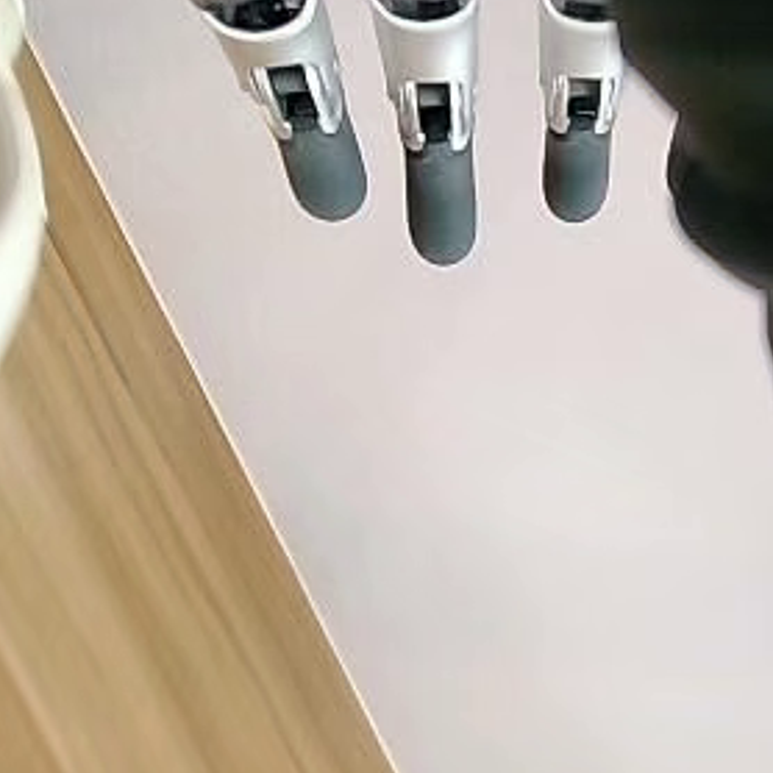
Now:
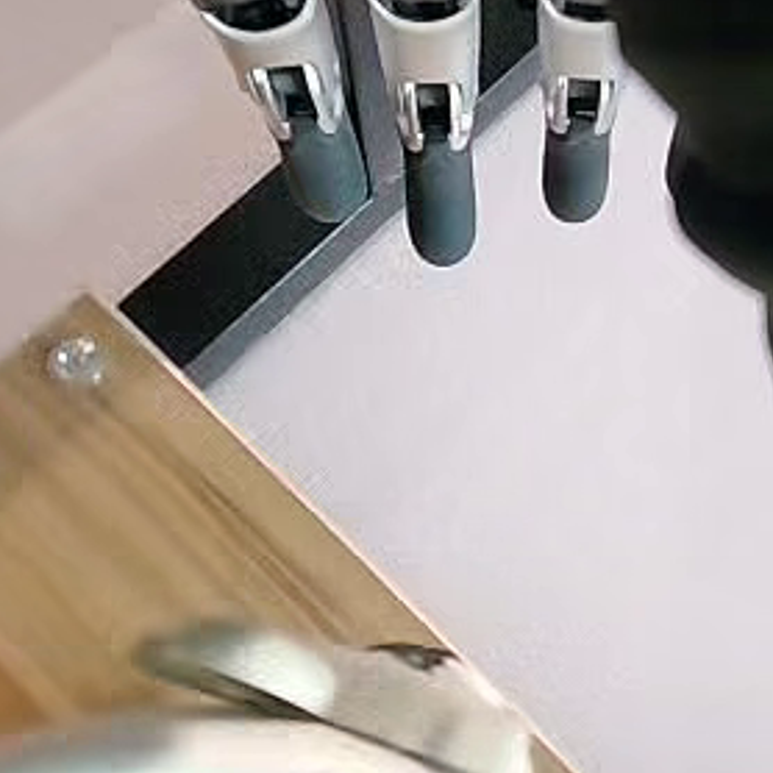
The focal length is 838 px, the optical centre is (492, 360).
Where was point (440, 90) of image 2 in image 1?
on the gripper
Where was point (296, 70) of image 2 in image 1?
on the gripper
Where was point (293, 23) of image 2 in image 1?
on the gripper
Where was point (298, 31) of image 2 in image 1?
on the gripper
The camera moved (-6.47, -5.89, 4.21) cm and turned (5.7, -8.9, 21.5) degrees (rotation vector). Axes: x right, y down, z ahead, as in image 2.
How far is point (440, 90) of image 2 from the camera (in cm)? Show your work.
Match in image 1: it moves with the camera, so can't triangulate
Depth ≈ 13.7 cm
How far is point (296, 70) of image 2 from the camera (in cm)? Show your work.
Match in image 1: it moves with the camera, so can't triangulate
Depth ≈ 12.5 cm
